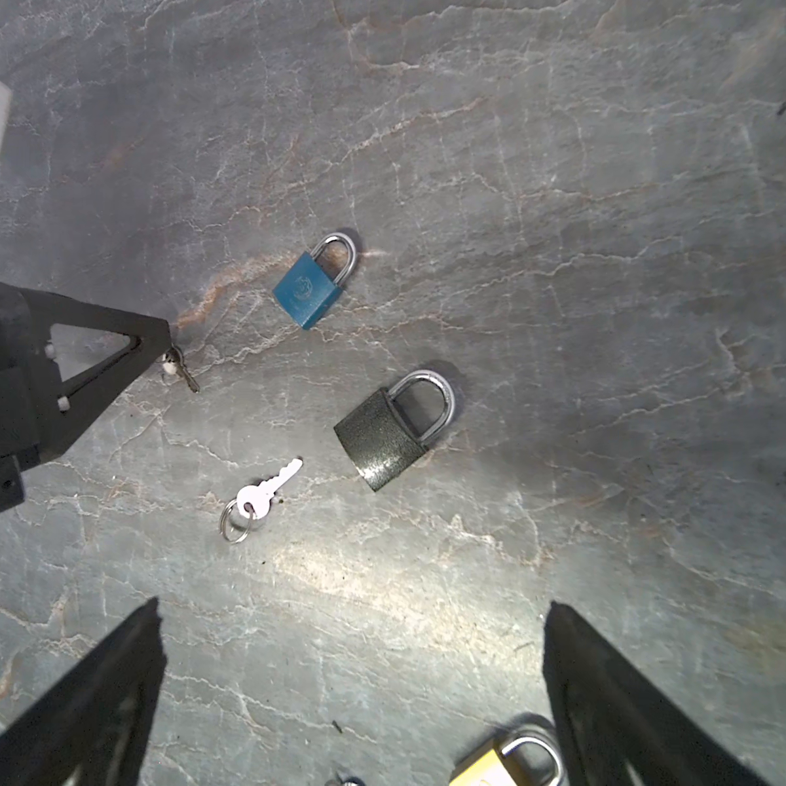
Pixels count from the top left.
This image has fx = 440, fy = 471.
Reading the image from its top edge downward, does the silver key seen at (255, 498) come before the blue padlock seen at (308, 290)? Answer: no
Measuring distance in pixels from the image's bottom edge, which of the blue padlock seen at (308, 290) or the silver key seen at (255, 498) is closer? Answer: the silver key
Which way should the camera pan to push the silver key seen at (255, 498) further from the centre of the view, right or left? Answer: right
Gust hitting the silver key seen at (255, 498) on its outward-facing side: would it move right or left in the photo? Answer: right
